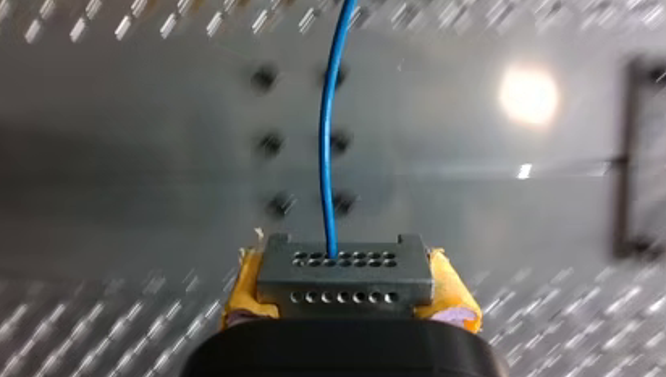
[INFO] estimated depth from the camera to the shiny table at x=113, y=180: 0.229 m
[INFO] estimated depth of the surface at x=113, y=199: 0.231 m
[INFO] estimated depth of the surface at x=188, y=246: 0.236 m
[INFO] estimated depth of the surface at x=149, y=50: 0.215 m
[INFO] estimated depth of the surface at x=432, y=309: 0.110 m
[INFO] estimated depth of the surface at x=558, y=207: 0.227 m
